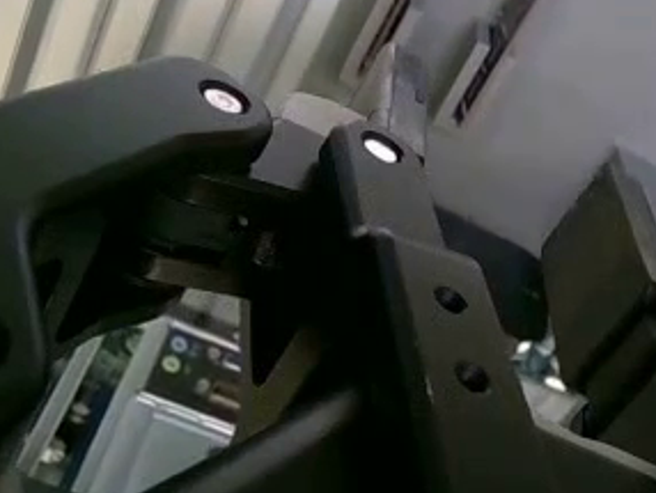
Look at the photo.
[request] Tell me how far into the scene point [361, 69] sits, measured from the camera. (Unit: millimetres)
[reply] 311
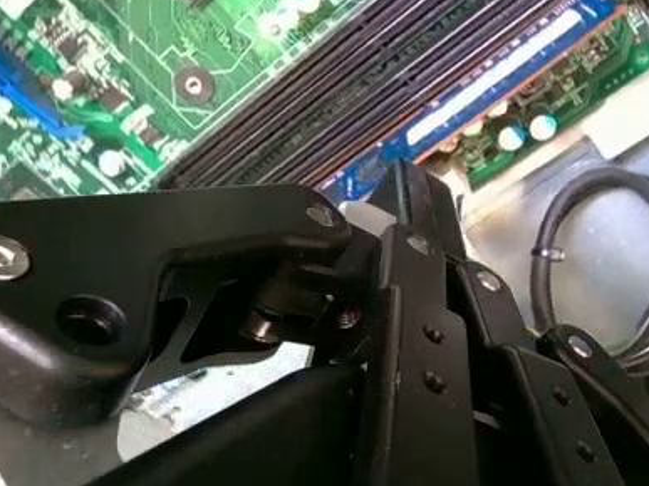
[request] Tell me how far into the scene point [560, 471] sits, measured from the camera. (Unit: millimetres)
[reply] 76
